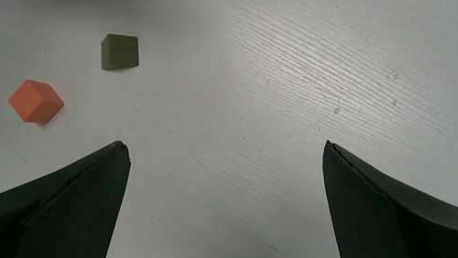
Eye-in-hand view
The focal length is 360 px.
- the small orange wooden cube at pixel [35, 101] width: 4.1 cm.
